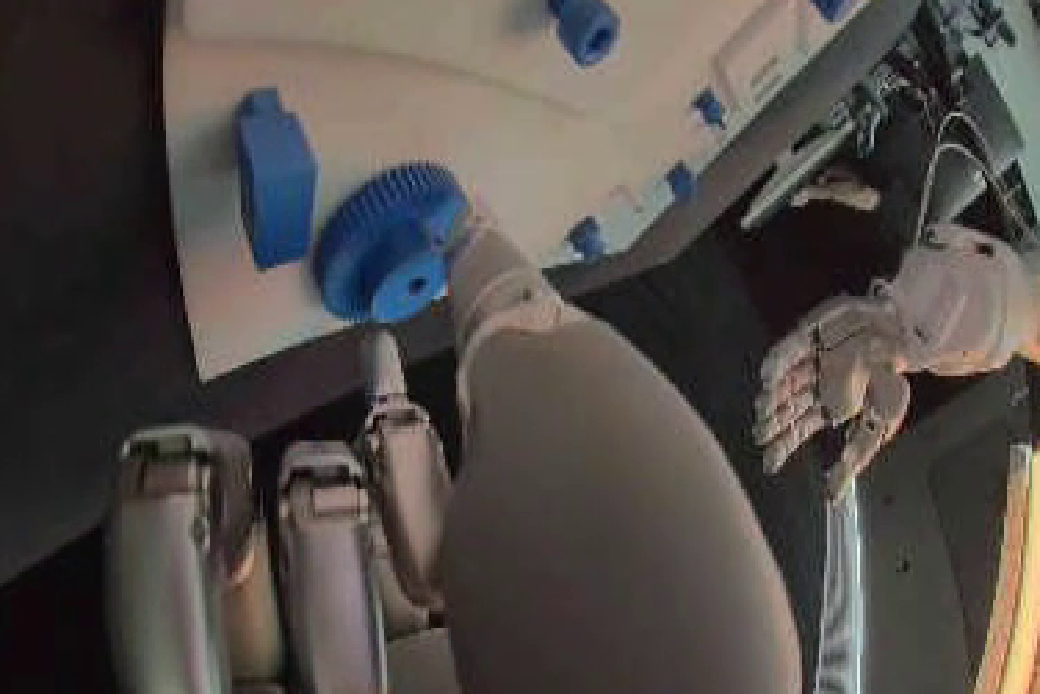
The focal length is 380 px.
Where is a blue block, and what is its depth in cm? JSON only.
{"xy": [277, 170], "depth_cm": 5.6}
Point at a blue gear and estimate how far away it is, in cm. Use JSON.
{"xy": [380, 255], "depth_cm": 11.3}
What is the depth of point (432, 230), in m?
0.118
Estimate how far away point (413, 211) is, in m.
0.112
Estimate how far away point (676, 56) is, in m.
0.122
